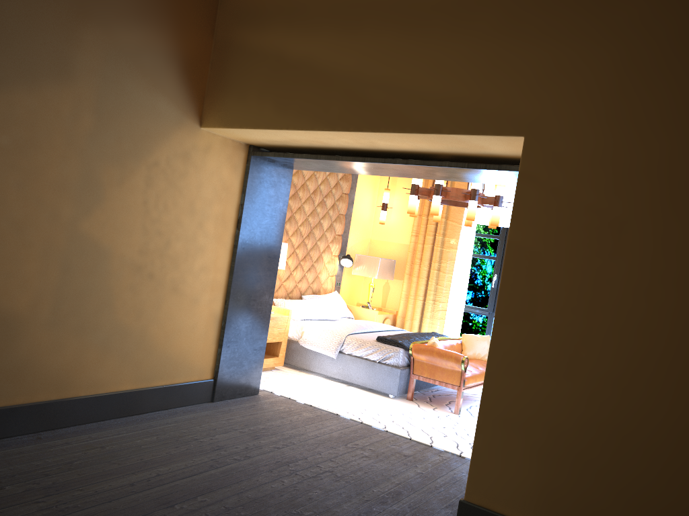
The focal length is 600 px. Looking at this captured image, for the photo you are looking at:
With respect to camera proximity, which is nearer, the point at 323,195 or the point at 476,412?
the point at 476,412

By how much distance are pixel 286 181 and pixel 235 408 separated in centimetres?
205

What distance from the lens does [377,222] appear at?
30.2 ft

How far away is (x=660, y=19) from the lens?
2.88 meters

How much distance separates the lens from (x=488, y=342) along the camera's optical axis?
23.4 ft

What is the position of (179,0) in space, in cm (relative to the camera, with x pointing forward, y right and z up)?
(421, -117, 191)

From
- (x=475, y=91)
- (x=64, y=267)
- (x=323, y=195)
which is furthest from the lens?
(x=323, y=195)

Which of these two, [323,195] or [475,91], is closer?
[475,91]

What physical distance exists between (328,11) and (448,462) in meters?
3.32

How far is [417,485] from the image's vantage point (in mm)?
3906

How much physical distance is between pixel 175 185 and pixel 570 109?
2.77 m

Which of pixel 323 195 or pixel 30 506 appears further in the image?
pixel 323 195

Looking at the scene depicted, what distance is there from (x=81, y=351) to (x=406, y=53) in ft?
9.35

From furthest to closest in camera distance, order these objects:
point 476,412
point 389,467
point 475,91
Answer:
point 476,412, point 389,467, point 475,91

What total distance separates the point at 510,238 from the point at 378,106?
1.19 meters

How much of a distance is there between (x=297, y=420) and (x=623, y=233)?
119 inches

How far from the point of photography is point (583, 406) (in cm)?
297

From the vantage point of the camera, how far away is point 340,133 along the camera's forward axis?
12.8ft

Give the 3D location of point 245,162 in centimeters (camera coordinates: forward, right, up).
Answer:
(500, -83, 90)

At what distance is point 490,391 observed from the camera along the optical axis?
127 inches

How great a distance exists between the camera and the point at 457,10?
3.46 meters

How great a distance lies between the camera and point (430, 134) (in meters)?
3.51

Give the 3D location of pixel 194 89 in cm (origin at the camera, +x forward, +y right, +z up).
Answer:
(444, -112, 135)
